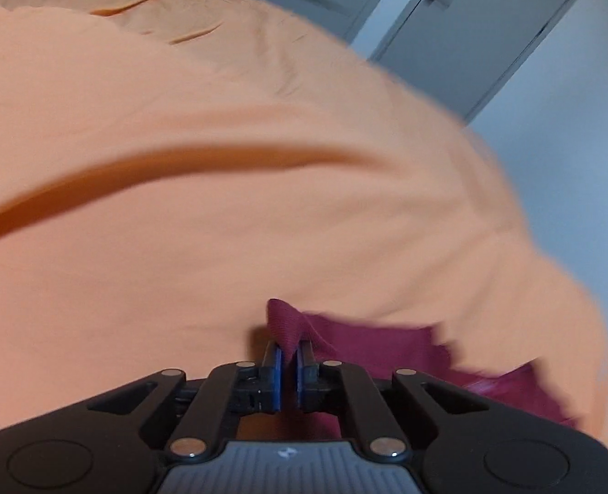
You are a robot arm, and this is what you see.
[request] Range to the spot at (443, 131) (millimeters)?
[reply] 969 mm
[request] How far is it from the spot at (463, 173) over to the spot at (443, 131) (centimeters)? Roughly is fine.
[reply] 23 cm
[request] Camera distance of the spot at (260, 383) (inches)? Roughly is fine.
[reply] 4 in
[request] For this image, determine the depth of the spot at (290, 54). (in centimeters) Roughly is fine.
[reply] 79 cm
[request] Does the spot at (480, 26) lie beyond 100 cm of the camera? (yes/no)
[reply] yes
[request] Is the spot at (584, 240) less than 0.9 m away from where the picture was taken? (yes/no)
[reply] no
